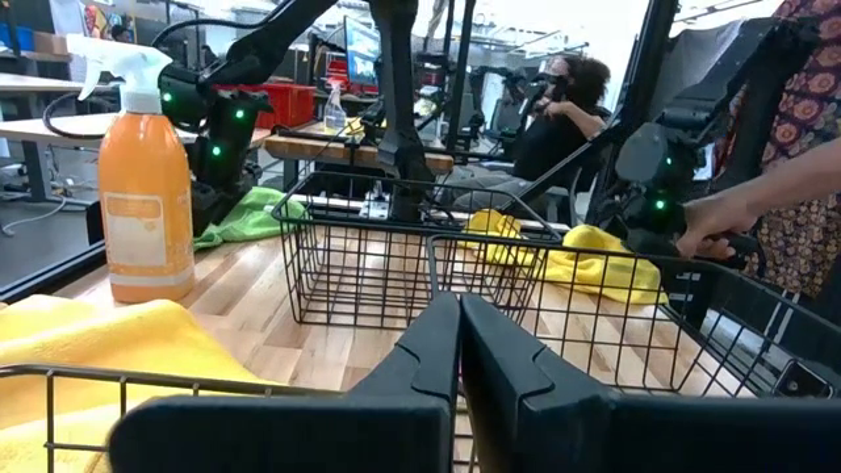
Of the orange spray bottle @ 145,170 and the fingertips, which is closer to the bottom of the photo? The fingertips.
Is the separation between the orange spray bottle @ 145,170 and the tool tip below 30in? Yes.
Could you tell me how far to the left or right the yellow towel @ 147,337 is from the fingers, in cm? Left 23.7cm.
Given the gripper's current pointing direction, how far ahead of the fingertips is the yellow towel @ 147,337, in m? 0.201m.
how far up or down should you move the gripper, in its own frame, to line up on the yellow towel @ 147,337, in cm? Down 13.6cm.
